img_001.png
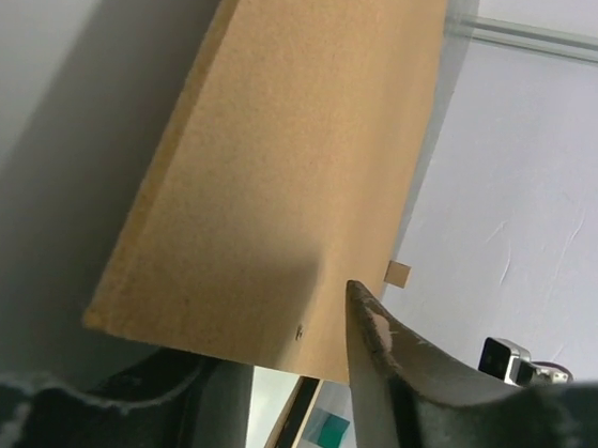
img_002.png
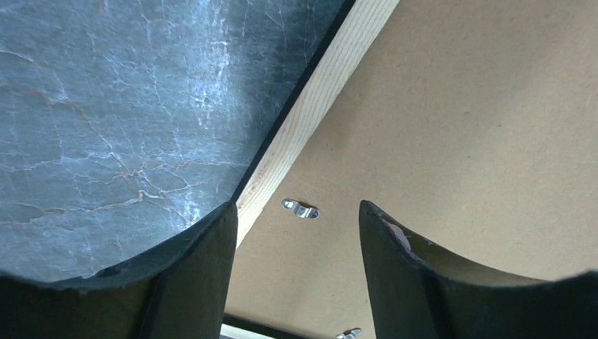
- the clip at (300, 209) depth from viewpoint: 205 mm.
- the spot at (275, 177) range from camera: 180 mm.
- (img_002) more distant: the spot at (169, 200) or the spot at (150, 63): The spot at (169, 200).
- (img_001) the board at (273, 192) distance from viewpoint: 99 mm.
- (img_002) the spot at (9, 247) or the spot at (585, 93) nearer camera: The spot at (585, 93).
